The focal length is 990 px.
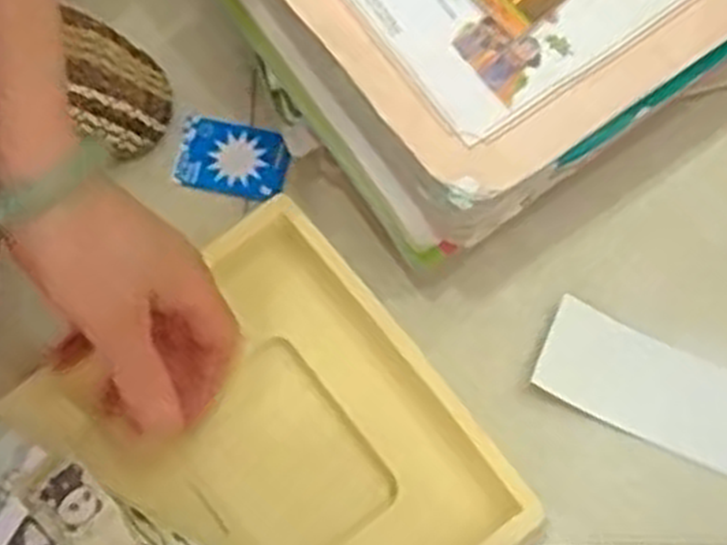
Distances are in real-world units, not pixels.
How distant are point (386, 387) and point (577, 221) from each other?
13.2cm

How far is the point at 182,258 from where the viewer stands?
408mm

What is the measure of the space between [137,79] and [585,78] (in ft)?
0.752

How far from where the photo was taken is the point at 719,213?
1.657ft

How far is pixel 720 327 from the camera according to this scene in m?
0.488

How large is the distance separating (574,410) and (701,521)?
0.263 feet

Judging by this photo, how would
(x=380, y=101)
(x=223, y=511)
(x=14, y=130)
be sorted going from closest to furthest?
(x=14, y=130), (x=380, y=101), (x=223, y=511)

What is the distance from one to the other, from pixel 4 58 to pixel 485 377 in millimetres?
256

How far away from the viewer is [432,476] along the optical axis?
1.498 feet

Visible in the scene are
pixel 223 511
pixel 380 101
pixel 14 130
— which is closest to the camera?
pixel 14 130

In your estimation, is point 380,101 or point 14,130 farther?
point 380,101

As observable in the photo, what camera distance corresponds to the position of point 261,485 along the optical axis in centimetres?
46.8

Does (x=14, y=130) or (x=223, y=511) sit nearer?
(x=14, y=130)

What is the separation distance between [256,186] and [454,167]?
14.7cm

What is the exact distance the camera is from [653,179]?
1.670 feet

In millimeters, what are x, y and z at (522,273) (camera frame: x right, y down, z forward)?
(81, 1, 495)

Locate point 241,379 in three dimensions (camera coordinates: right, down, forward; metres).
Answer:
(-0.059, 0.052, 0.483)

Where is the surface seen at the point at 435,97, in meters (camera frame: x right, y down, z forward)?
(0.031, -0.075, 0.425)

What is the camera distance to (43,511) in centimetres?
43.2

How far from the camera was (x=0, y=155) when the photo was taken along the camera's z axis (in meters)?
0.360

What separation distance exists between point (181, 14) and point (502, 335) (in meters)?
0.255

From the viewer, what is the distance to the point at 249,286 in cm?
49.2
